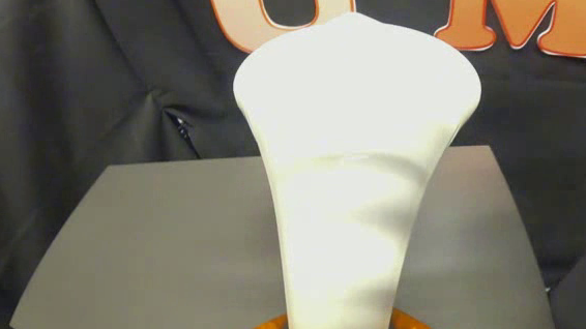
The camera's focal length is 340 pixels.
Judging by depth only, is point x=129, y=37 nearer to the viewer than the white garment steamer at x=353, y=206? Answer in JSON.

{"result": false}

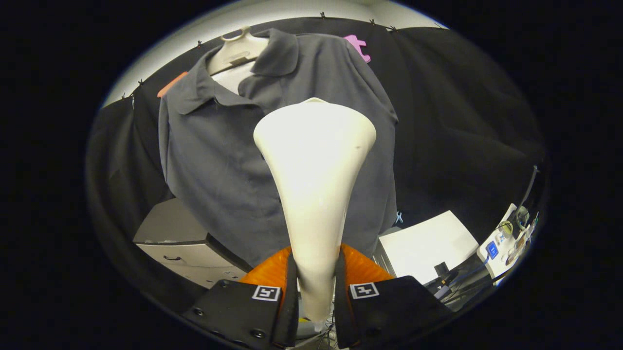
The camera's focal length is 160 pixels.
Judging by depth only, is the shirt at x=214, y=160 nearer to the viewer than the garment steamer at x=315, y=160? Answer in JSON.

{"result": false}

